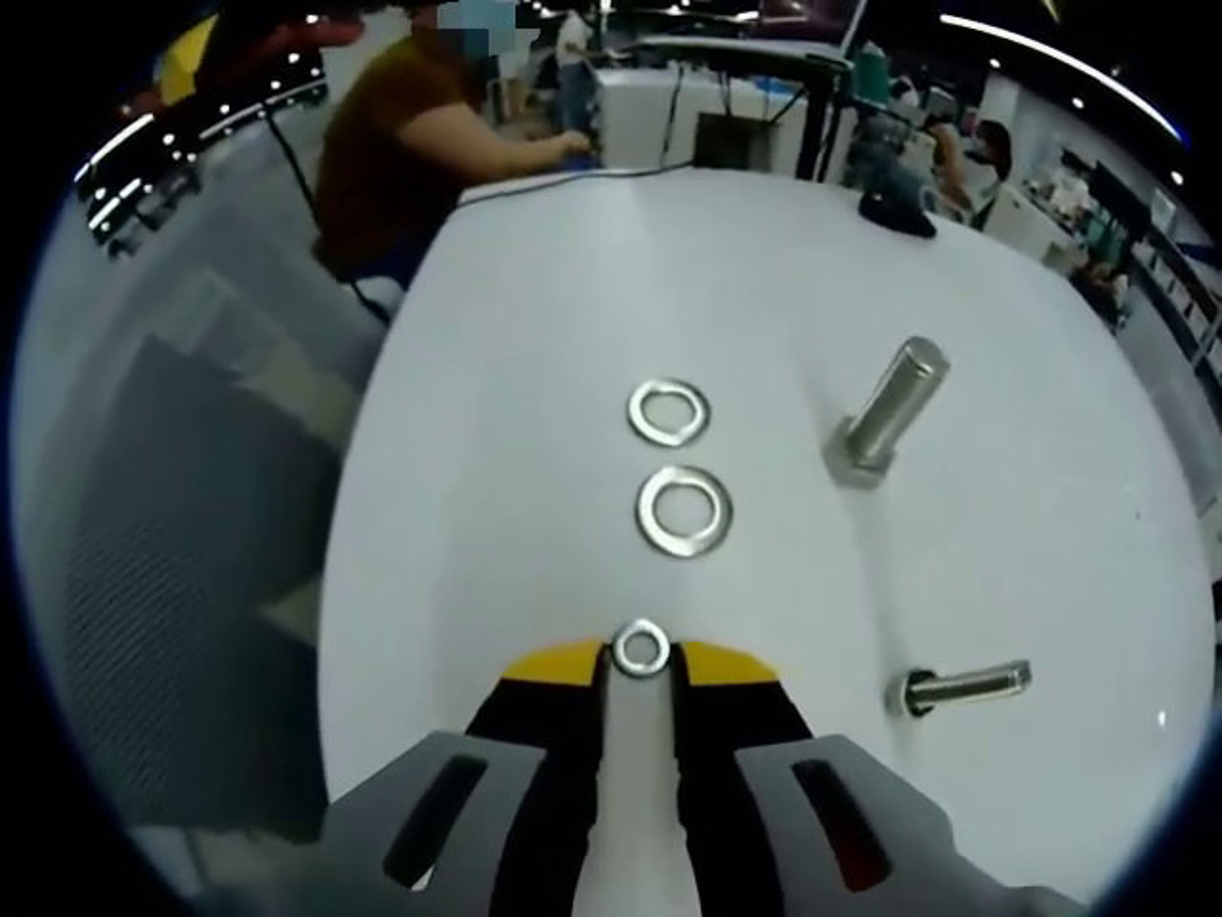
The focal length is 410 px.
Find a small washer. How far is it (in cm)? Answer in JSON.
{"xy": [659, 386], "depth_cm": 18.1}
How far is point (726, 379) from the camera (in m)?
0.18
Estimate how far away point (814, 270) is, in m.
0.24
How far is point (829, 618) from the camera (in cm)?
12.6
